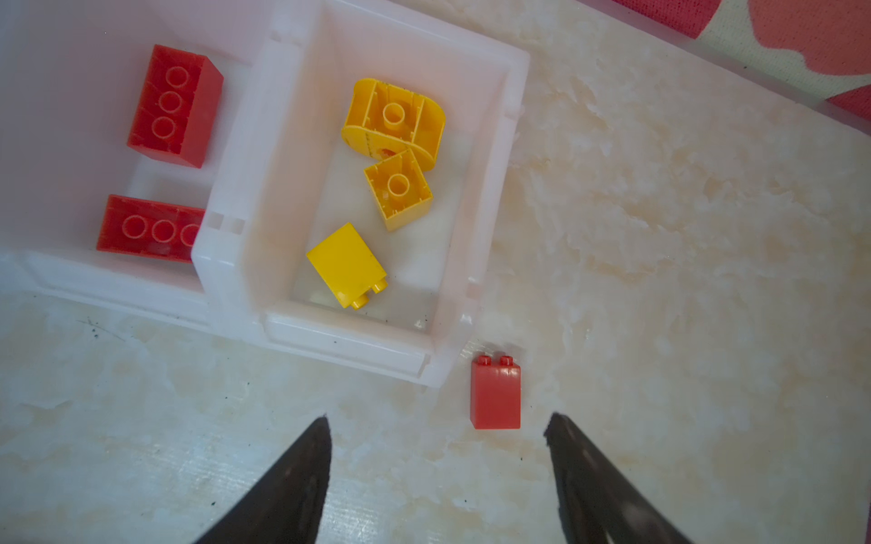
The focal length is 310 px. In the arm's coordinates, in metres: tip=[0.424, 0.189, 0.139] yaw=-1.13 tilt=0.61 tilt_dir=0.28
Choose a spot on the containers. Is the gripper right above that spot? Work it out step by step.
Containers: at (348, 345)
Spot straight below the gripper: (418, 373)
Error right in the image ≈ -0.040 m
Error up in the image ≈ 0.016 m
Image right, in the arm's axes = (cos(yaw), sin(yaw)) = (cos(-1.13), sin(-1.13)) = (0.427, -0.904)
Image up, in the arm's axes = (-sin(yaw), cos(yaw)) = (0.904, 0.427)
Move = error right × image right + error up × image up = -0.040 × (0.427, -0.904) + 0.016 × (0.904, 0.427) = (-0.003, 0.043) m
New position = tip + move = (0.424, 0.189) + (-0.003, 0.043) = (0.421, 0.232) m
Length of the move = √((-0.003)² + 0.043²) = 0.043 m
Lined up (within 0.02 m)? 0.043 ≥ 0.02, so no
